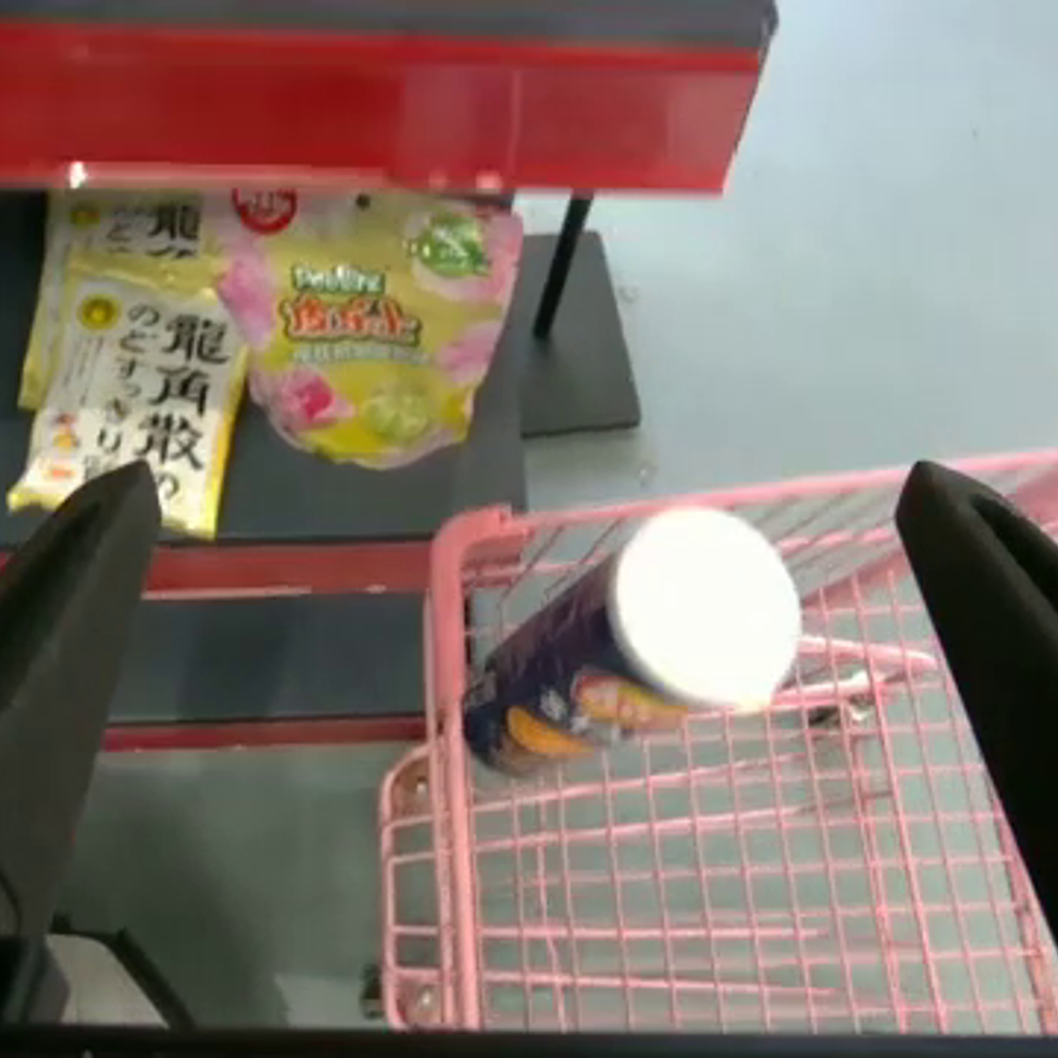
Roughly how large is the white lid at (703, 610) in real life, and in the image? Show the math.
True size: about 6.3 cm
Edges: (703, 509), (703, 703)
Size in the image = 703 - 509 = 194 px
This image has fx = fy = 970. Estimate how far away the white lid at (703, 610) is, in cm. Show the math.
Depth = focal length * true size / size in the image = 970 * 6.3 / 194 = 31.5 cm
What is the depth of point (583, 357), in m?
1.24
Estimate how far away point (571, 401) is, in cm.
122.7
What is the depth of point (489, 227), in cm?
49.1
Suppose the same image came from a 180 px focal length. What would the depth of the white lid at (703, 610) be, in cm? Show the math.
Depth = focal length * true size / size in the image = 180 * 6.3 / 194 = 5.8 cm
